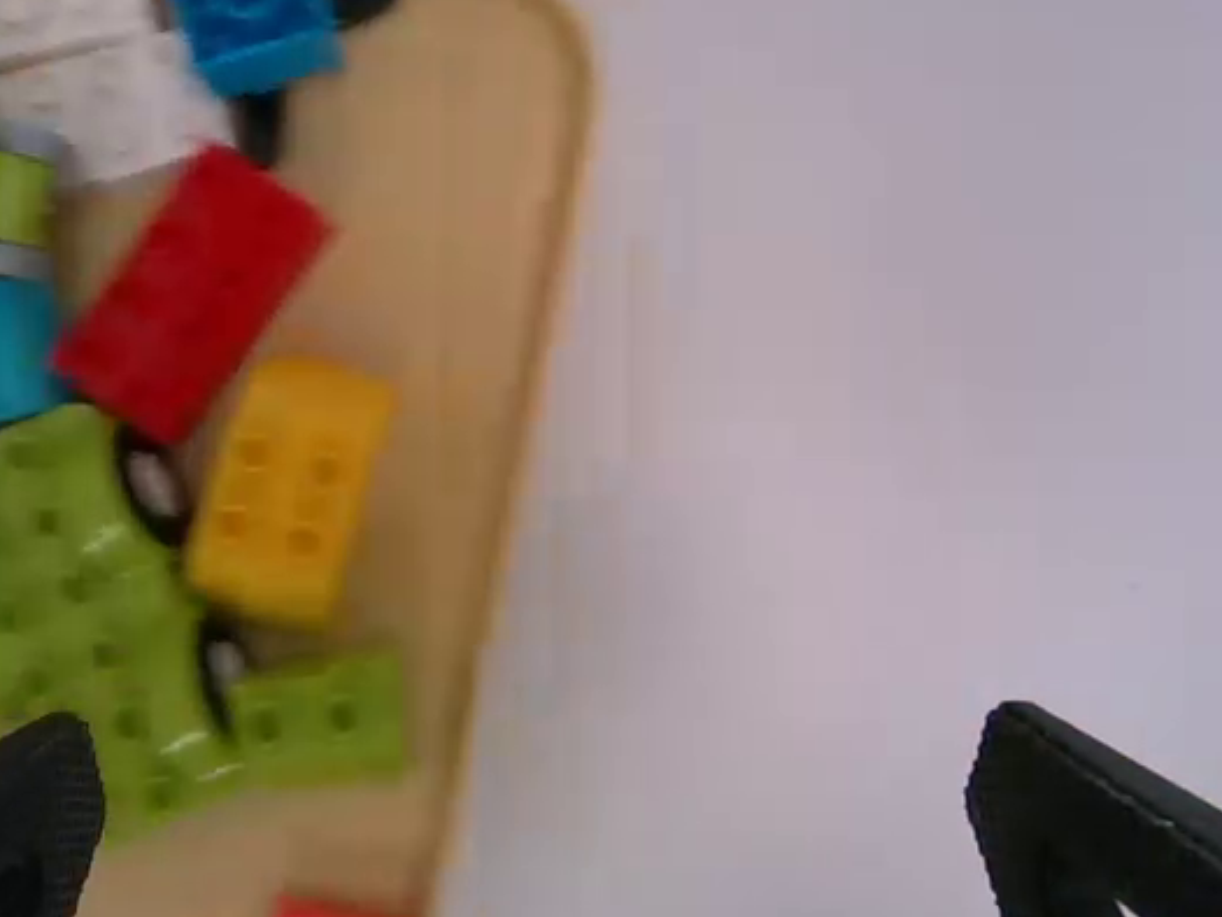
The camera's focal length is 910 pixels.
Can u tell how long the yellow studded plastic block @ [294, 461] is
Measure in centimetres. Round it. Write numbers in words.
six centimetres
